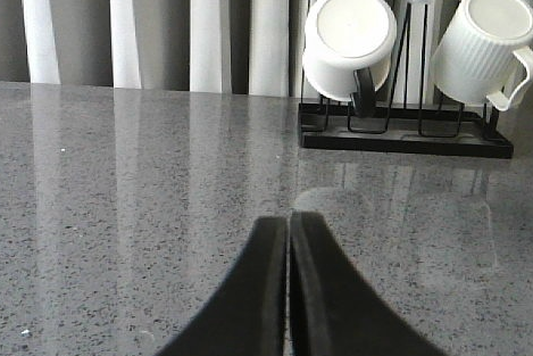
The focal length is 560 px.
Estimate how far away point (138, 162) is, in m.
0.526
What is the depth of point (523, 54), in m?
0.522
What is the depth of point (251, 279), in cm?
8.6
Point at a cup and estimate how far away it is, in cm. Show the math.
Pixel: (492, 29)
Edges: (466, 103), (521, 0)
Apparent span = sqrt((521 - 466)**2 + (103 - 0)**2) = 117 px
Physical span ~ 11.4 cm
Depth = focal length * physical span / apparent span = 560 * 11.4 / 117 = 54.6 cm
